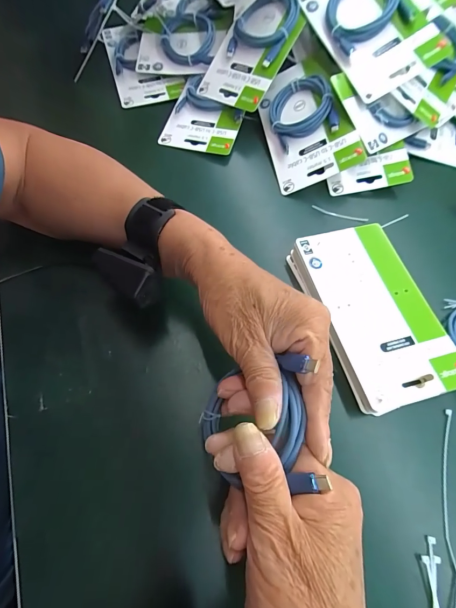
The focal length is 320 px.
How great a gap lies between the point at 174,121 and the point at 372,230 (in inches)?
11.83

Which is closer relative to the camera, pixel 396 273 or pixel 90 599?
pixel 90 599

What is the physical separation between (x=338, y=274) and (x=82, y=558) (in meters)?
0.320

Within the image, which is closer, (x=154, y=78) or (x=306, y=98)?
(x=306, y=98)

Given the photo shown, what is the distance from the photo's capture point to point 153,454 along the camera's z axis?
261 mm

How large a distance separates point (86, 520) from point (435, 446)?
0.952 feet

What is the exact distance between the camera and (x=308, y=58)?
1.405ft

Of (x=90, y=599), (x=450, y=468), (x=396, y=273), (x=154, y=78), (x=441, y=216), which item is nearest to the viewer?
(x=90, y=599)

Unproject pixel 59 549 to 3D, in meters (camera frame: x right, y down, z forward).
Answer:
(-0.123, 0.178, 0.226)

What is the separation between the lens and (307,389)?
0.652 feet

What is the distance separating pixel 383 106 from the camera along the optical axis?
385 mm

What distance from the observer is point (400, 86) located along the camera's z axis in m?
0.369

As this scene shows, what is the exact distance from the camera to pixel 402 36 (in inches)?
14.37

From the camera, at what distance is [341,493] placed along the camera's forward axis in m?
0.179

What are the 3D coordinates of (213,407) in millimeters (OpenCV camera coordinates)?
(-11, 77, 234)

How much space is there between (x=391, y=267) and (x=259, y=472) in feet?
0.821

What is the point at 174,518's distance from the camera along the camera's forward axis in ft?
0.798

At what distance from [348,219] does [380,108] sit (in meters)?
0.133

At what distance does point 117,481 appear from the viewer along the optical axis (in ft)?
0.817

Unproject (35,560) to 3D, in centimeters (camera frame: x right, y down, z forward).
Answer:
(-13.8, 18.4, 22.2)

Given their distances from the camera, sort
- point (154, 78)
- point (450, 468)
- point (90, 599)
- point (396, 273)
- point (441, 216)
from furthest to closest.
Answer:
point (154, 78), point (441, 216), point (396, 273), point (450, 468), point (90, 599)

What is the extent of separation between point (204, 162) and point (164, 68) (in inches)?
6.71

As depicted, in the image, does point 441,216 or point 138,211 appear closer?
point 138,211
